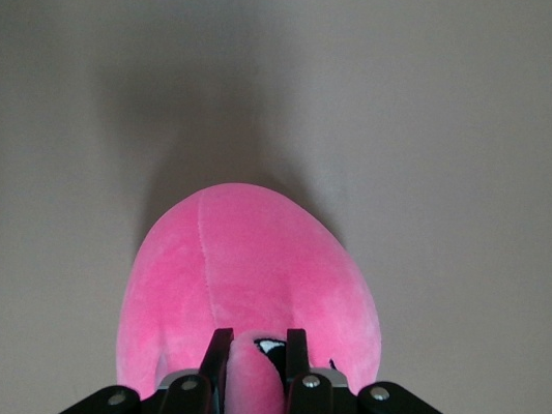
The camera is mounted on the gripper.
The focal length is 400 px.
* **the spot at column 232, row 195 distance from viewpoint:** 21.1 centimetres
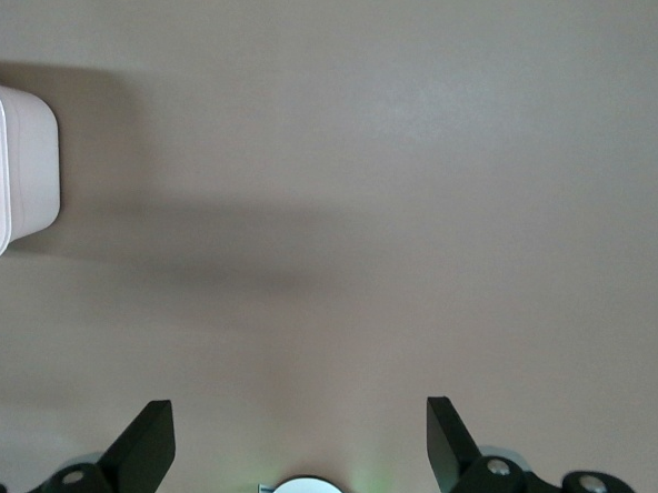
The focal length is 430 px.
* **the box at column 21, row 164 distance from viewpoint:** 52.4 centimetres
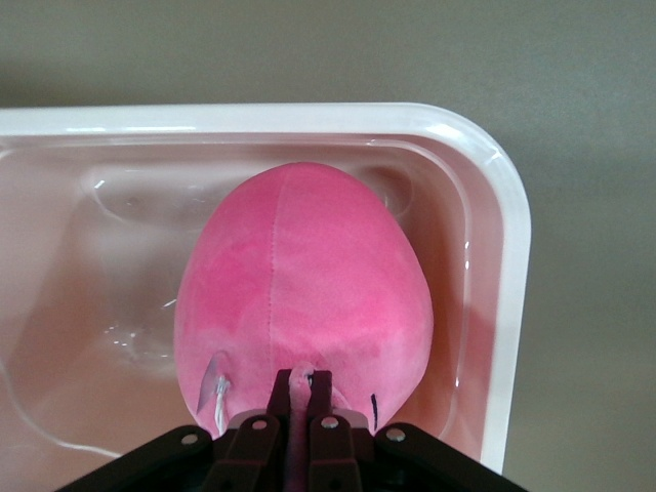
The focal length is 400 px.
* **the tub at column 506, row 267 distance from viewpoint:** 17.5 centimetres
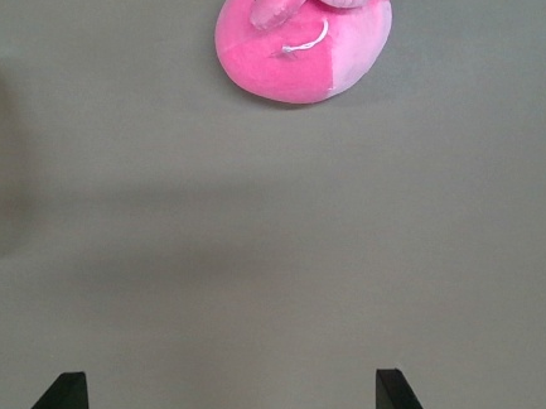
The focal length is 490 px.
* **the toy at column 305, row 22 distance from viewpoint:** 45.1 centimetres
